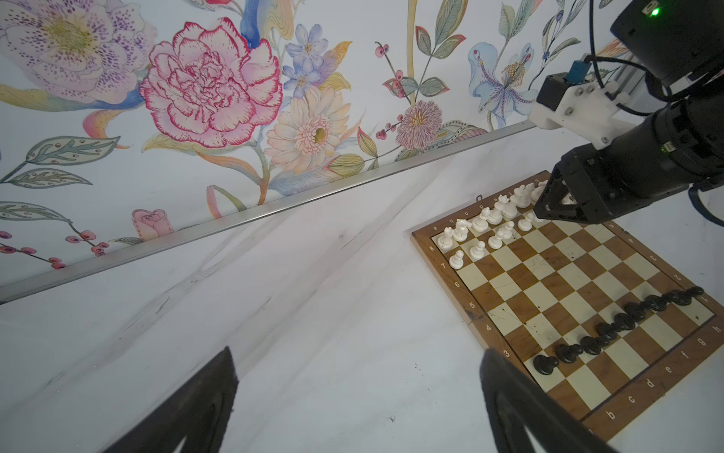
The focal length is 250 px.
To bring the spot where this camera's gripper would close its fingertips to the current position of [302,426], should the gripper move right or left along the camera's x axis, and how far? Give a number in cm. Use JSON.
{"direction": "left", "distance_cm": 5.2}

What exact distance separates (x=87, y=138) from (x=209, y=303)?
0.727 ft

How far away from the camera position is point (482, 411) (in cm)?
23.8

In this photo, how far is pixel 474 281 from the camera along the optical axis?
0.967 ft

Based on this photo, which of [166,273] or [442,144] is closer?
[166,273]

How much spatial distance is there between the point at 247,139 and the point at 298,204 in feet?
0.378

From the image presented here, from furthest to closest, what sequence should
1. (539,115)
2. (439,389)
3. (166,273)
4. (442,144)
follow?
(442,144) > (166,273) > (539,115) > (439,389)

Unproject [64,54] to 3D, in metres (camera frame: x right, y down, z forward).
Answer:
(-0.276, -0.145, 0.238)

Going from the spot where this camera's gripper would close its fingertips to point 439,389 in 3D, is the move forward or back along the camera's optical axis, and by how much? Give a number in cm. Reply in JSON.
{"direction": "forward", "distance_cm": 15.6}

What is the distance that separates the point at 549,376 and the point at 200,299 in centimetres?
38.8

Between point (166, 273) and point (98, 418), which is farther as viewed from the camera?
point (166, 273)

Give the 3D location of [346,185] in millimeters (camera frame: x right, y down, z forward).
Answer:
(-20, -56, 431)

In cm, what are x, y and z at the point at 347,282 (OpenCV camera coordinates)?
(-1.5, 7.3, 32.0)

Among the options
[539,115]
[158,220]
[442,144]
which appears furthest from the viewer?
[442,144]

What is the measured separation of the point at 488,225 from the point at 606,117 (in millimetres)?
148

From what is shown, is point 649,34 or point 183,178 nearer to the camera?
point 649,34

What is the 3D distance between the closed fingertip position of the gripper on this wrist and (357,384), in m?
0.193

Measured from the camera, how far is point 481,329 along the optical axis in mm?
265

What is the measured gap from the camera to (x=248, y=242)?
364mm

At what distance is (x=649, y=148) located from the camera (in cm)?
20.0

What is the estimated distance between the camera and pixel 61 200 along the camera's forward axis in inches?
12.59

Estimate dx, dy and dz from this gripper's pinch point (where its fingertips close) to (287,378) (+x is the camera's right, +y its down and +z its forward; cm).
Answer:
(-7.3, 10.2, 17.0)

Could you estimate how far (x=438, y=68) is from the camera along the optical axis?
1.285 feet

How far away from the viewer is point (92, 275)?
0.347m

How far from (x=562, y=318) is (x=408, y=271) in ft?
0.540

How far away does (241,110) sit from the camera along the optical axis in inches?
12.87

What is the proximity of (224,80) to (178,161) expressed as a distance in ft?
0.401
